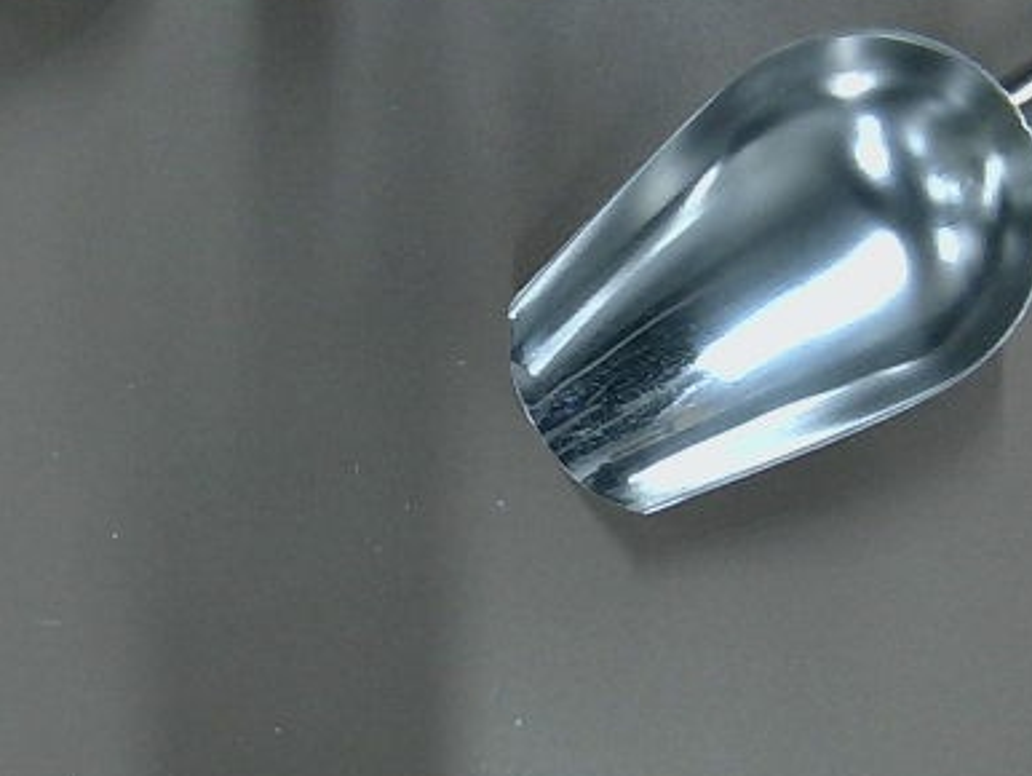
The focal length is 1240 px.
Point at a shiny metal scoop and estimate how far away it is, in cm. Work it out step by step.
Pixel: (795, 274)
Edge pixels: (885, 32), (1024, 312)
Size in pixels = √((1024 - 885)² + (312 - 32)²) = 313 px
Actual size ≈ 7.9 cm
Depth = focal length × actual size / size in pixels = 1240 × 7.9 / 313 = 31.3 cm
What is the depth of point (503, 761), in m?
0.355
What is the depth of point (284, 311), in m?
0.363
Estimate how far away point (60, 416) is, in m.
0.367
